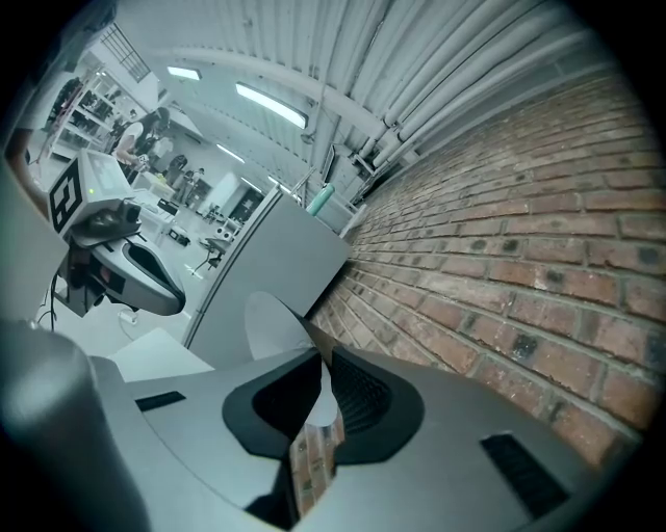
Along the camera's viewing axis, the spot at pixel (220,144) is 332.2 centimeters out.
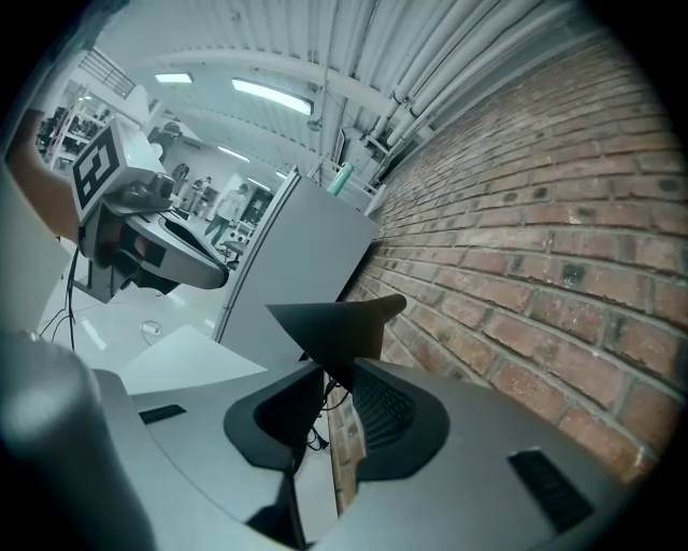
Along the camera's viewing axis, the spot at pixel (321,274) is 83.0 centimeters out.
